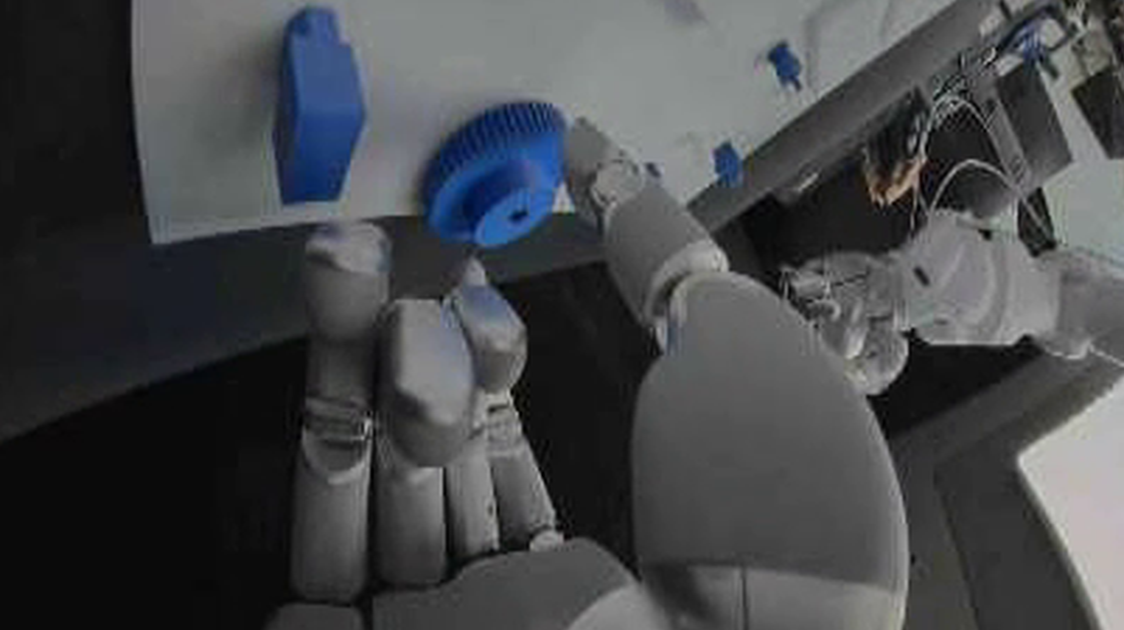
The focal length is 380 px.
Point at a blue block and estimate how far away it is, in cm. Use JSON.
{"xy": [318, 107], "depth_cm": 4.9}
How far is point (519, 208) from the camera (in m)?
0.13
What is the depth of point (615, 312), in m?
0.94
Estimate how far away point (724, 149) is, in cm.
25.3
